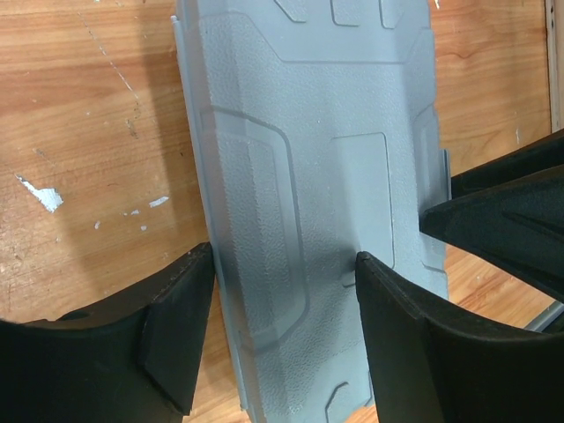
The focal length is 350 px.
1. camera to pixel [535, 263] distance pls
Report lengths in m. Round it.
The camera is 0.15 metres from pixel [535, 263].
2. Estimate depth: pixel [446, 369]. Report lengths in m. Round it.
Roughly 0.07 metres.
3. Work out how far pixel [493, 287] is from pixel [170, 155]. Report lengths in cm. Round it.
Looks like 28 centimetres.
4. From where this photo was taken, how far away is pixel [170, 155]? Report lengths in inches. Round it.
The camera is 6 inches from pixel [170, 155].
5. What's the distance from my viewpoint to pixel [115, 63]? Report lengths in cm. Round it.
I'd say 14 centimetres.
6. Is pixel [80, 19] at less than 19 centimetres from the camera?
Yes
